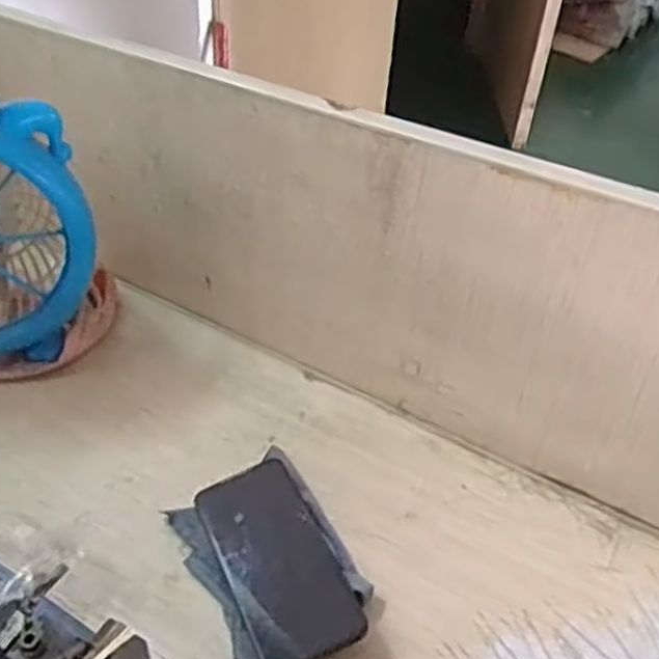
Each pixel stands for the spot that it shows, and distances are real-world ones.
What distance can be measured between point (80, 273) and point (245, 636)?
36.0cm

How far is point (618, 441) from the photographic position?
2.078 ft

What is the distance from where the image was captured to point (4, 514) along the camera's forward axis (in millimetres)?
624

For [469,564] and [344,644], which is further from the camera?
[469,564]

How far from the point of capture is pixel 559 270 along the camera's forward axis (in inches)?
22.60

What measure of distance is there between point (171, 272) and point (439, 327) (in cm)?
29.3

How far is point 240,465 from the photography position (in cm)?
67.7

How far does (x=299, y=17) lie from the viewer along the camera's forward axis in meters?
1.892

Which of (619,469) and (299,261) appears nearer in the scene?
(619,469)

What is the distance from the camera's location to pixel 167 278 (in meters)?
0.822

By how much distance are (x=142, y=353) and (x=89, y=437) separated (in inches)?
4.15

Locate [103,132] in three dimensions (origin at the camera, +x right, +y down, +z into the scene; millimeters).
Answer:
(-204, -178, 715)

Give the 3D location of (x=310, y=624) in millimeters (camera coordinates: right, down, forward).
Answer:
(-13, 203, 565)

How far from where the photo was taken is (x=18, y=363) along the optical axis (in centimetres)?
76.0

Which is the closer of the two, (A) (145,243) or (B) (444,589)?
(B) (444,589)

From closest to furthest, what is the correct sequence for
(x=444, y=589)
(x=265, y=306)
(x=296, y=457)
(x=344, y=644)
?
1. (x=344, y=644)
2. (x=444, y=589)
3. (x=296, y=457)
4. (x=265, y=306)

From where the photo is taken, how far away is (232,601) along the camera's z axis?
59.0 centimetres

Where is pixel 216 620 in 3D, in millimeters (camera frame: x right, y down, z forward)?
(-81, 208, 584)

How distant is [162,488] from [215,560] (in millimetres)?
90

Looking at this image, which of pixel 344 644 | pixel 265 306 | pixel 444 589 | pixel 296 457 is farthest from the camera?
pixel 265 306

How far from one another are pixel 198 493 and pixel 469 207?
30.8 cm

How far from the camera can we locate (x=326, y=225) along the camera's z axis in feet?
2.214

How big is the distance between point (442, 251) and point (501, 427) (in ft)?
0.550
